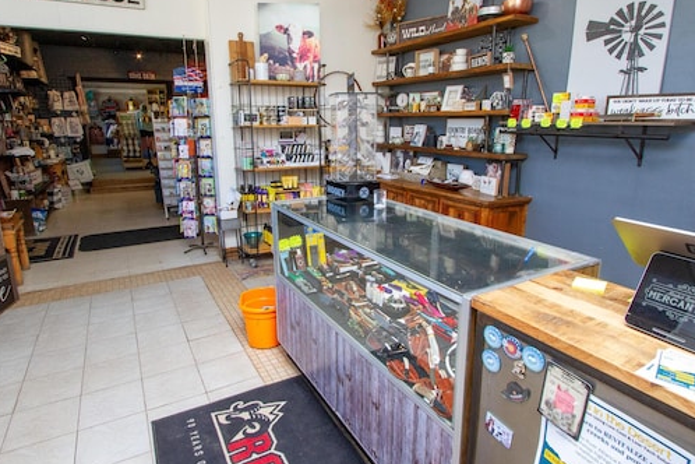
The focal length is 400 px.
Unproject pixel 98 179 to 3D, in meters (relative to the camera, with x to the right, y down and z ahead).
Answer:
(-6.83, -1.45, 10.84)

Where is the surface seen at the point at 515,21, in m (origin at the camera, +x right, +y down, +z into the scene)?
(1.49, -1.87, 3.52)

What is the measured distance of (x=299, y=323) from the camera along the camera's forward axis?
2.58 meters

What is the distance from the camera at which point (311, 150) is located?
202 inches

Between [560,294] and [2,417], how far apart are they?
9.94 ft

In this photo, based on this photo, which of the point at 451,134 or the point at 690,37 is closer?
the point at 690,37

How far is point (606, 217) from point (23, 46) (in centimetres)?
901

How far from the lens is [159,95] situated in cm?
1138

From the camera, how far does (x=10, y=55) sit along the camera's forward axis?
5679 millimetres

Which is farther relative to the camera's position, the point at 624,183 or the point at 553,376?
the point at 624,183

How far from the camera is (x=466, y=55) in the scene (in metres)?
4.05

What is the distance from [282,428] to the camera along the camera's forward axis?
7.49 ft

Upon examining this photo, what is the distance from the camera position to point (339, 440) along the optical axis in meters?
2.21

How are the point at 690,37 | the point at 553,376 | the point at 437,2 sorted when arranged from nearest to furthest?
the point at 553,376 → the point at 690,37 → the point at 437,2

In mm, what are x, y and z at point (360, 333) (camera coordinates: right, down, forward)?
(63, 495, 2032)

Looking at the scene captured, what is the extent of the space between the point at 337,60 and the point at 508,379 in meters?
4.81

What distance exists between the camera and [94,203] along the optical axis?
8.79 metres

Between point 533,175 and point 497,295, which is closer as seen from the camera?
point 497,295

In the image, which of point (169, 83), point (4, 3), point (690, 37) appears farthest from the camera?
point (169, 83)

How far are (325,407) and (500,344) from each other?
1474 millimetres

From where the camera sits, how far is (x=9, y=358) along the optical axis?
116 inches

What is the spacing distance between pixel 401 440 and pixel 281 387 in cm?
114

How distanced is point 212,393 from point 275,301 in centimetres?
76
